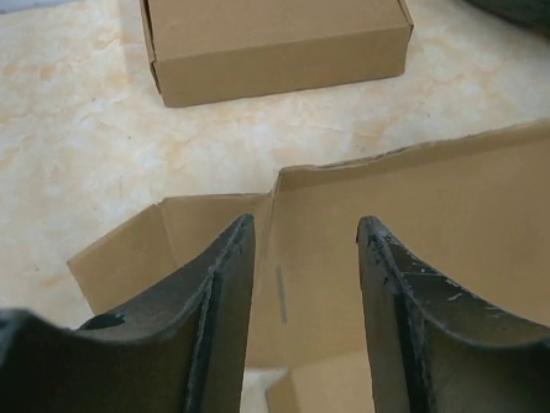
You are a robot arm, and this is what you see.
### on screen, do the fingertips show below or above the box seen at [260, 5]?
Below

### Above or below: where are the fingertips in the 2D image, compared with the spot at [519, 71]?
Below

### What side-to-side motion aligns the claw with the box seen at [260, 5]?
53mm to the left

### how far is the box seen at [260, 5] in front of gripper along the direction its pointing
Around 349mm

